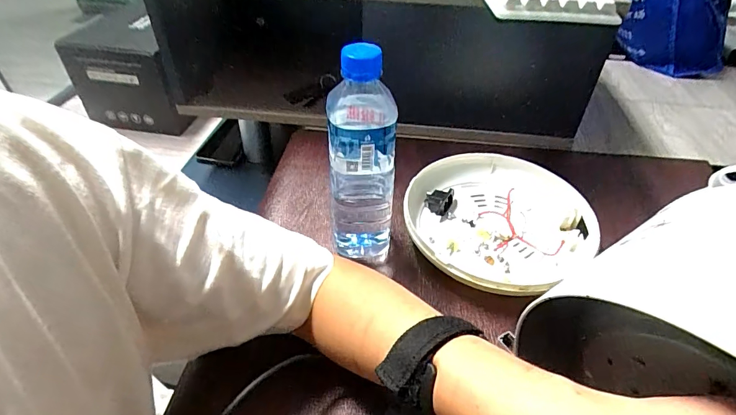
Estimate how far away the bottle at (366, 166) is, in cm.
40.0
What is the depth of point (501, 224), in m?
0.46
